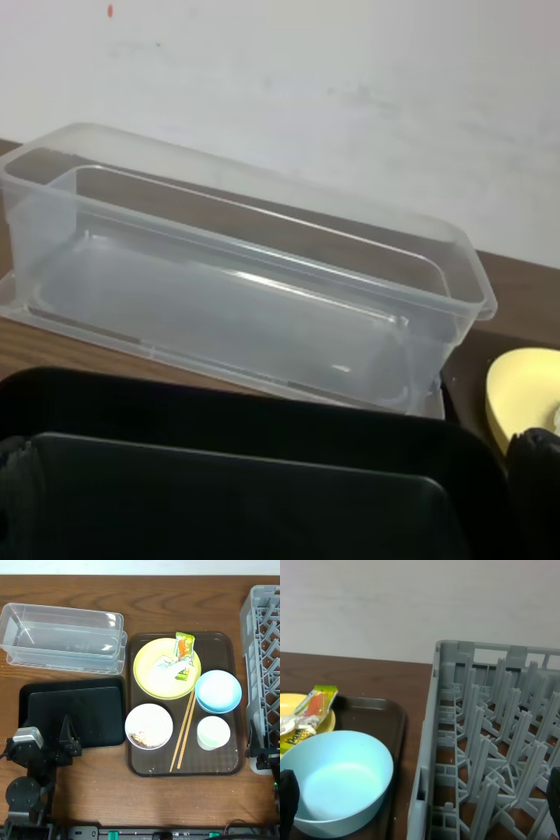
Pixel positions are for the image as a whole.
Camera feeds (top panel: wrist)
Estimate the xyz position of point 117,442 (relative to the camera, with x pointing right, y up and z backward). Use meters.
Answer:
(-0.091, -0.091, -0.280)

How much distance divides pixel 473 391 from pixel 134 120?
17.54 inches

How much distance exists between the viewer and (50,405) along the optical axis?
0.879 ft

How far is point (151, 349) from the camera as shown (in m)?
0.346

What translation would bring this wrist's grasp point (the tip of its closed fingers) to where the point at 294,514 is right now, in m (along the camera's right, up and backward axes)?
(0.010, -0.091, -0.173)

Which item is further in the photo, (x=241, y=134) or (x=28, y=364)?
(x=241, y=134)

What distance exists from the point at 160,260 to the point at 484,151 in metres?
0.414

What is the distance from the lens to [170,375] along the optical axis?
13.19 inches

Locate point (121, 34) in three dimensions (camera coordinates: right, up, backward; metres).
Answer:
(-0.164, 0.254, -0.519)

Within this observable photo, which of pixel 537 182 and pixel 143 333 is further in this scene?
pixel 537 182

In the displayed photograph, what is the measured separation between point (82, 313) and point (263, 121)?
312 mm

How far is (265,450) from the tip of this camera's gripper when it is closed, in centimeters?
20.9

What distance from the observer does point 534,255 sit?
63.7 centimetres

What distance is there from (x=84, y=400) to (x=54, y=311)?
0.347ft

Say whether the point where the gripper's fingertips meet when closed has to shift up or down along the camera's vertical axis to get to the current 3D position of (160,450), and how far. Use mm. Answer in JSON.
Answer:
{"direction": "down", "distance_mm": 62}

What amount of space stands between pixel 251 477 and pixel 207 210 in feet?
0.720

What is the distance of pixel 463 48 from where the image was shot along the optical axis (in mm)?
515

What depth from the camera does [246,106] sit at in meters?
0.552

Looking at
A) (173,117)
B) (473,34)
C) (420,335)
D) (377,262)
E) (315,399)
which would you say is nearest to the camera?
(420,335)

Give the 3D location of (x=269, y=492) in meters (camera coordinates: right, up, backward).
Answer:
(-0.006, -0.116, -0.276)

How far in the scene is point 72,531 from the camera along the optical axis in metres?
0.233

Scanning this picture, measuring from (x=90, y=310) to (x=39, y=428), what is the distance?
0.098 m

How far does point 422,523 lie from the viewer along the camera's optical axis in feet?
0.928

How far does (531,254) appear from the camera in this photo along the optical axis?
636 mm

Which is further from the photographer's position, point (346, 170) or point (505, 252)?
point (505, 252)

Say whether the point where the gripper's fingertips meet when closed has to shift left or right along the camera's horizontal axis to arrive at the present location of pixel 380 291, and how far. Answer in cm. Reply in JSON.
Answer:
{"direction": "right", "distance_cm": 6.0}

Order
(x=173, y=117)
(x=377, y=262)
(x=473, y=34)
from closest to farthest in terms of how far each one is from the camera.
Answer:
1. (x=377, y=262)
2. (x=473, y=34)
3. (x=173, y=117)
